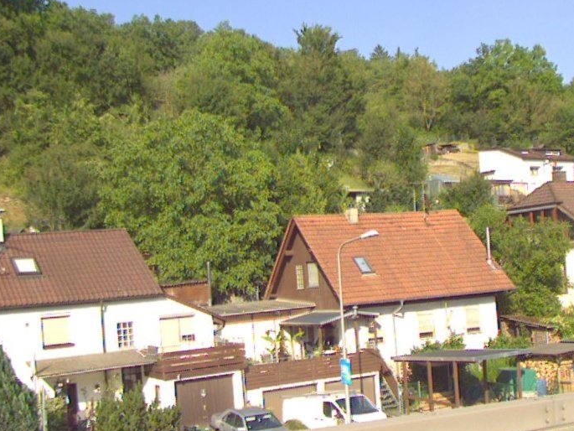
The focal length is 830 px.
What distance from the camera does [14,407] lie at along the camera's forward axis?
22.8m

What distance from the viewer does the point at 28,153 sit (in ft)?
192

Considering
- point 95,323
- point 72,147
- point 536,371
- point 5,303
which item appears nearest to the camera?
point 5,303

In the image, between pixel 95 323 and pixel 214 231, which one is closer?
pixel 95 323

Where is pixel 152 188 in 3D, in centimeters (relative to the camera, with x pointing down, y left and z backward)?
(-146, 752, -4679)

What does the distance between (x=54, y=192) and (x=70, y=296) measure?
14205mm

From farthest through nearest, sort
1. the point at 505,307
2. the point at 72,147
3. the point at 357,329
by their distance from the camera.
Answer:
1. the point at 72,147
2. the point at 505,307
3. the point at 357,329

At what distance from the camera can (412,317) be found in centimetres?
4129

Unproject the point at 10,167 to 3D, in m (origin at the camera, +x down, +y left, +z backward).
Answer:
(-3.47, 20.80, -62.49)

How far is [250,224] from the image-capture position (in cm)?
4601

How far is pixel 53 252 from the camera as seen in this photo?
35.1 metres

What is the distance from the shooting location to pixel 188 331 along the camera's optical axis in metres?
35.4

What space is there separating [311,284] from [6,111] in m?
29.3

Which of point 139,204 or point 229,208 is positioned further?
point 139,204

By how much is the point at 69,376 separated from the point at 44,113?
30.9 m

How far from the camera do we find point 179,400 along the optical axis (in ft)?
86.4

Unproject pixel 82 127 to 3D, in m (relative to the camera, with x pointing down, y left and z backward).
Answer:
(-5.91, 14.36, -58.75)

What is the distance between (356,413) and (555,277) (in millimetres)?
20558

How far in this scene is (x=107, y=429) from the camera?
2541 cm

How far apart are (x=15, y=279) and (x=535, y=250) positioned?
88.7 ft

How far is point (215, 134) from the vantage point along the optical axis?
48.5 meters

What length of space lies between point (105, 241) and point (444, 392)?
54.5 feet

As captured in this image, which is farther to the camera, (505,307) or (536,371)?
(505,307)
